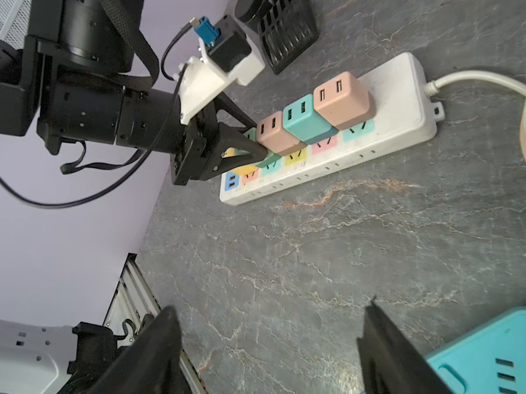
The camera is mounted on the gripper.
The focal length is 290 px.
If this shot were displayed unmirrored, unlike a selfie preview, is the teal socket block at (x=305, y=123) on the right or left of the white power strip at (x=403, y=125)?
left

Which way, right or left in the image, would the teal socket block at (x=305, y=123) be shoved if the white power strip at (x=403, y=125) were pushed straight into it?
left

